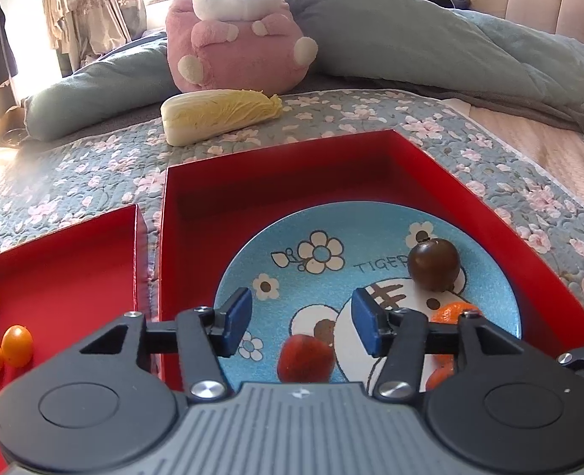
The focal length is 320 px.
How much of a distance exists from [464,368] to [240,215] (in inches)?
10.54

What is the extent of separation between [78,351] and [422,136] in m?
0.474

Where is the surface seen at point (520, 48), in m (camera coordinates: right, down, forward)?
(0.570, -0.467, 0.528)

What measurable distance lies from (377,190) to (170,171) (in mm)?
211

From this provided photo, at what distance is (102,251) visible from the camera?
0.288 metres

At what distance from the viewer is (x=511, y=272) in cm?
19.2

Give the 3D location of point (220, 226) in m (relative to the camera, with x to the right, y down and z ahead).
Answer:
(-0.068, -0.010, 0.297)

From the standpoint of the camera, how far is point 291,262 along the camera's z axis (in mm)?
251

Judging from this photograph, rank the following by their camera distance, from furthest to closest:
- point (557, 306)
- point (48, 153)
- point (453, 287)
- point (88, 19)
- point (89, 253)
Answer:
point (88, 19) → point (48, 153) → point (89, 253) → point (453, 287) → point (557, 306)

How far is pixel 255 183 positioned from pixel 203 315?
21.0 centimetres

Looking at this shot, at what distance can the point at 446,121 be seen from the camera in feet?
1.494

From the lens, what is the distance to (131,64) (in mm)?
611

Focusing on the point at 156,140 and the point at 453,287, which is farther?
the point at 156,140

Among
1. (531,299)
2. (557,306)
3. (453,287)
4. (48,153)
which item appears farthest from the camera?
(48,153)

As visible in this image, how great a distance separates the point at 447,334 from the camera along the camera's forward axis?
0.306 feet

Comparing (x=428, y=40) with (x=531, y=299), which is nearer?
(x=531, y=299)

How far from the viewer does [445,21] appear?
55.9 cm

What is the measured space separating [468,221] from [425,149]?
0.688 ft

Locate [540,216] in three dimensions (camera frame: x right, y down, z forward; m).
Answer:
(0.285, -0.021, 0.282)

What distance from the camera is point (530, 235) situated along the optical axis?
25.6cm

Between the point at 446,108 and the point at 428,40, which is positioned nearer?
the point at 446,108

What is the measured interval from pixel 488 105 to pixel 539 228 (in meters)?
0.440

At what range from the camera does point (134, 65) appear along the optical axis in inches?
24.14
